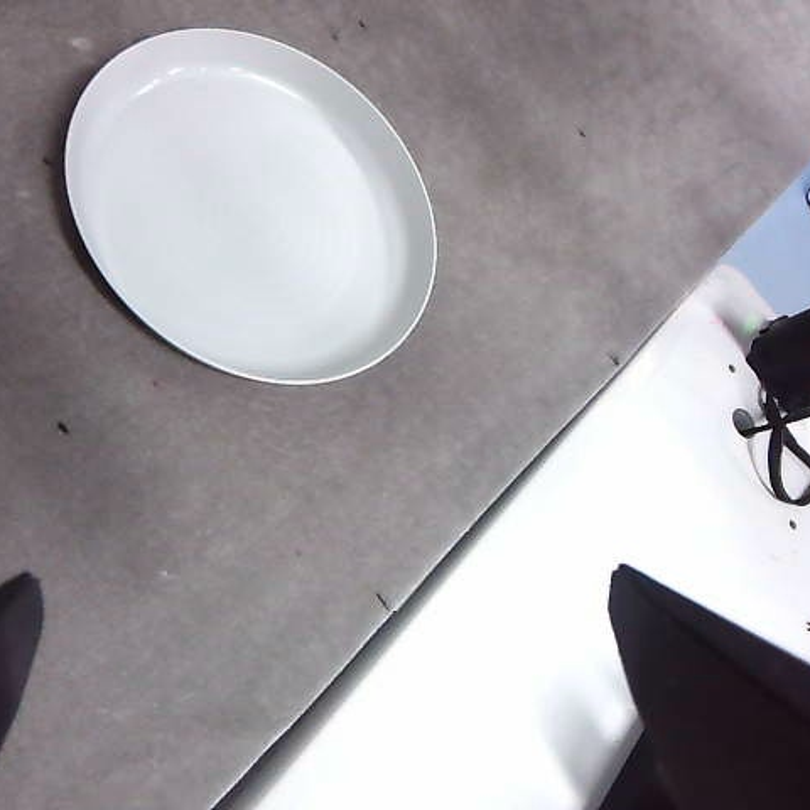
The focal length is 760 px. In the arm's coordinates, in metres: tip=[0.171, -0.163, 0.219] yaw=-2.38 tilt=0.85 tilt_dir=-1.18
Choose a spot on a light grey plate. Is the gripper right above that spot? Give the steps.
Light grey plate: pixel (250, 203)
Going straight down, the gripper lands at: (132, 680)
Offset right in the image ≈ 0.033 m
Offset up in the image ≈ 0.221 m
Image right, in the arm's axes = (cos(yaw), sin(yaw)) = (cos(-2.38), sin(-2.38)) = (-0.724, -0.690)
Image up, in the arm's axes = (-sin(yaw), cos(yaw)) = (0.690, -0.724)
Move = offset right · image right + offset up · image up = 0.033 · (-0.724, -0.690) + 0.221 · (0.690, -0.724) = (0.129, -0.183) m
Goal = tip + move = (0.171, -0.163) + (0.129, -0.183) = (0.300, -0.346) m
Distance to move = √(0.129² + (-0.183)²) = 0.224 m
Lined up (within 0.02 m)? 0.224 ≥ 0.02, so no
